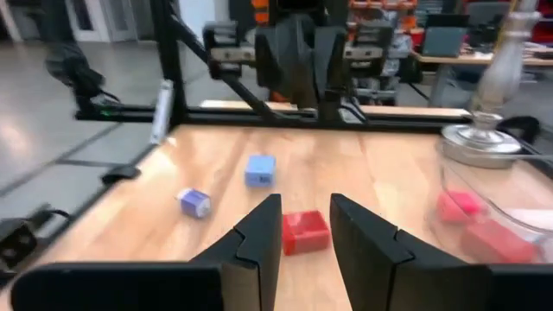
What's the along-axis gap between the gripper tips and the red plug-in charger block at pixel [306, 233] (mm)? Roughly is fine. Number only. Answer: 176
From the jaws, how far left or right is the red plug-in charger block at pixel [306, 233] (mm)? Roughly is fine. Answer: 21 right
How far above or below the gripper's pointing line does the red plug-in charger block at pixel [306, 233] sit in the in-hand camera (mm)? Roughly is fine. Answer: 143 down
